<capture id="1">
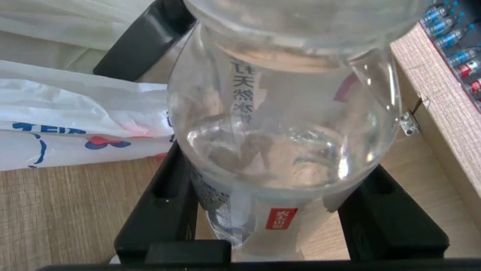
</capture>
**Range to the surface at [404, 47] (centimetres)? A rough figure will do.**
21cm

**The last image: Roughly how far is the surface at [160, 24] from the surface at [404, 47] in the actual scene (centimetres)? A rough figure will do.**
21cm

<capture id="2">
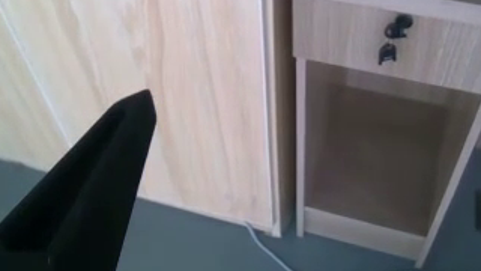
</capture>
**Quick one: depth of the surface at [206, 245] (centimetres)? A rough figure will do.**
104cm

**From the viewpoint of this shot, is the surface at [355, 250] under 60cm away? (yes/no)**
no

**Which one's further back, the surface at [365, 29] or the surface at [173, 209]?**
the surface at [173, 209]

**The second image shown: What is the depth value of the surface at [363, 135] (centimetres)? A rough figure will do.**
105cm

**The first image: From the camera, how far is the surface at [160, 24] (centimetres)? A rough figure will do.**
20cm

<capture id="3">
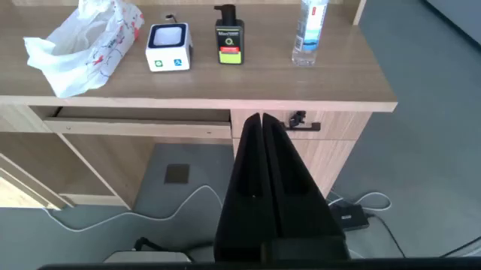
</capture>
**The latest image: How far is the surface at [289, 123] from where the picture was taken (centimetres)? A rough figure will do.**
55cm

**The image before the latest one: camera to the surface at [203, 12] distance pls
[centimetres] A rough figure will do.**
64cm

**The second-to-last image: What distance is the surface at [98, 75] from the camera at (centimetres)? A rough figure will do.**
81cm

